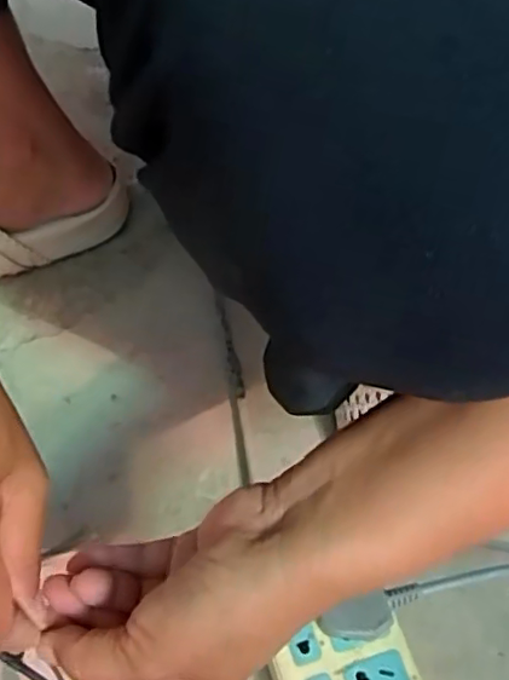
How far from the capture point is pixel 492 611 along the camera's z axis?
0.436 m

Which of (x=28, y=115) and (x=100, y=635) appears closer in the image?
(x=100, y=635)

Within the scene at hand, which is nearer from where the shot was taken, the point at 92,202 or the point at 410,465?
the point at 410,465

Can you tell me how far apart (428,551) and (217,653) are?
0.270ft

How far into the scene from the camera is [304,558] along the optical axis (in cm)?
23.5

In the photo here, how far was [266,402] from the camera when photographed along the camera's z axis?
0.498m

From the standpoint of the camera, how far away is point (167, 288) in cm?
55.5

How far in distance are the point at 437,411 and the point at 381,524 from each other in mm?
47

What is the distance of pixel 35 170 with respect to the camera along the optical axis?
1.649 feet

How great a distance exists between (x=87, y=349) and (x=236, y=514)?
0.295 m

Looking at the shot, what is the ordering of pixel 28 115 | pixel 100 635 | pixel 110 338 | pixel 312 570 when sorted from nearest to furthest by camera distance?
1. pixel 312 570
2. pixel 100 635
3. pixel 28 115
4. pixel 110 338

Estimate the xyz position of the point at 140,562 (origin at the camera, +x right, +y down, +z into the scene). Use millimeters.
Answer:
(-51, 100, 307)

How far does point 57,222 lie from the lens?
53.8 centimetres

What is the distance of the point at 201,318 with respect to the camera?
0.532m

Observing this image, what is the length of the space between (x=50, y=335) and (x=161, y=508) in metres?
0.167

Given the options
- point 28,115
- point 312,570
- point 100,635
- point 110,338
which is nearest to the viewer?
point 312,570

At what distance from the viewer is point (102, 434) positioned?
48.3cm

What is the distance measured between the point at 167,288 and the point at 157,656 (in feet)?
1.151

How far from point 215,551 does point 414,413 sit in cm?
8.9

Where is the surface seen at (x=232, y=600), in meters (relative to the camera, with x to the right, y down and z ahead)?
(-0.007, 0.089, 0.233)

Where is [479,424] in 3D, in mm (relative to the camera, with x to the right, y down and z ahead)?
(78, 29, 243)

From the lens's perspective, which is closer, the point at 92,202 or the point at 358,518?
the point at 358,518

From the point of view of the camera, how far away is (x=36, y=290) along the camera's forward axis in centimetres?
55.9
